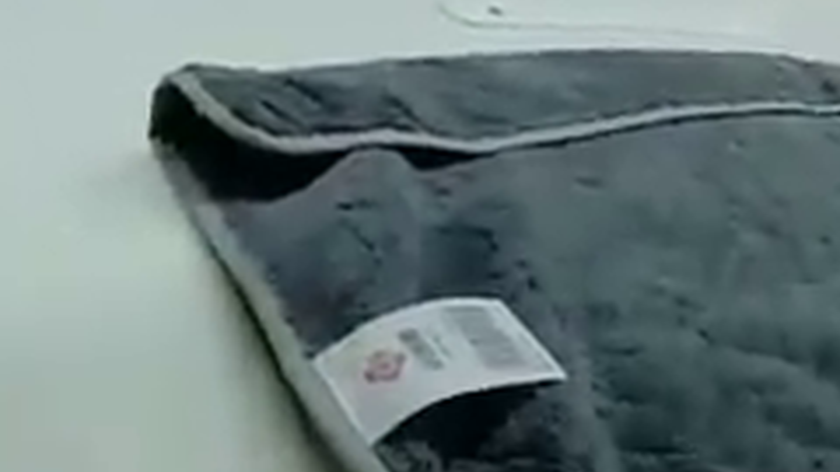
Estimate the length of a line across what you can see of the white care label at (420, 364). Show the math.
Real size ≈ 4.5 cm
Opposite edges: (334, 394), (526, 329)
Size in the image = √((526 − 334)² + (394 − 329)²) = 203 px
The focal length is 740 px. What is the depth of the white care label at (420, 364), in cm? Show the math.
Depth = focal length × real size ÷ size in the image = 740 × 4.5 ÷ 203 = 16.4 cm
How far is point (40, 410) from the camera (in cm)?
15.7
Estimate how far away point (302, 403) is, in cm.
17.2
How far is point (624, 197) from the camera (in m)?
0.251
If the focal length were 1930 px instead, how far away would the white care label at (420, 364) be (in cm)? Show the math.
Depth = focal length × real size ÷ size in the image = 1930 × 4.5 ÷ 203 = 42.8 cm
